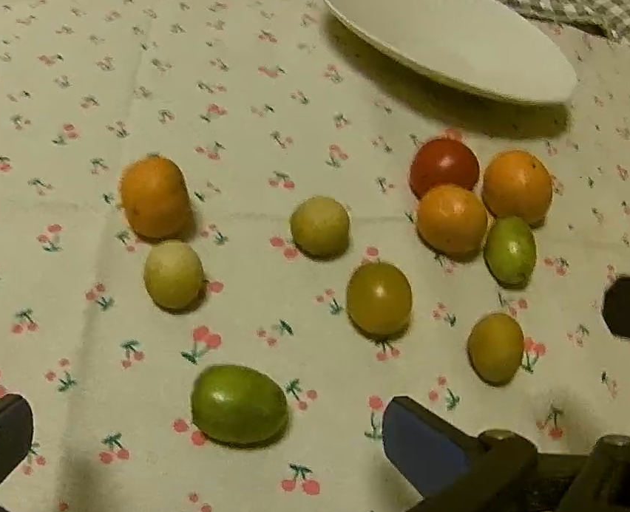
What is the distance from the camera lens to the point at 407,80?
1.210 feet

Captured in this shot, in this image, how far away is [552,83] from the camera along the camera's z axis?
14.95 inches

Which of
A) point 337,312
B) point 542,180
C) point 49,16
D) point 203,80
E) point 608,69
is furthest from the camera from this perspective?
point 608,69

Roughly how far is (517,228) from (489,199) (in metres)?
0.037

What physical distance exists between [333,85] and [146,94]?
121 millimetres

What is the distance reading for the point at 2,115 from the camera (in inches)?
11.03

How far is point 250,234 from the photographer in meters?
0.257

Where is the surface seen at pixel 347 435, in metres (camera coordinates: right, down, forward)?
(0.014, 0.067, 0.201)

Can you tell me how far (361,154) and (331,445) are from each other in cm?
17.4

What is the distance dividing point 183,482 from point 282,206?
146 mm

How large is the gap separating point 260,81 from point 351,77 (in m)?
0.061

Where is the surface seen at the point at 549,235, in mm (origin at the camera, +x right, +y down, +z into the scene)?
(138, -12, 301)

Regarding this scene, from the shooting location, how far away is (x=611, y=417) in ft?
0.736

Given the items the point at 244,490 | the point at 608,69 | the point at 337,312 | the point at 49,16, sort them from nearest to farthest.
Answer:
1. the point at 244,490
2. the point at 337,312
3. the point at 49,16
4. the point at 608,69

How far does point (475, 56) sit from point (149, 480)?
0.400 metres

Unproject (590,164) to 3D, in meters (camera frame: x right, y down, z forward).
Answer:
(0.203, -0.066, 0.362)

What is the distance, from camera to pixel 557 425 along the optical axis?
0.715 feet

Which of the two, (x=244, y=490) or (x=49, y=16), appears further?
(x=49, y=16)

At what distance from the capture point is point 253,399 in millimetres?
181

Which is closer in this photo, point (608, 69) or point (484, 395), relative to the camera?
point (484, 395)

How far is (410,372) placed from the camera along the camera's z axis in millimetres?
224

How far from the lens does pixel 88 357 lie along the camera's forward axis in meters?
0.197

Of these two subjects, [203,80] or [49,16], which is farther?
[49,16]
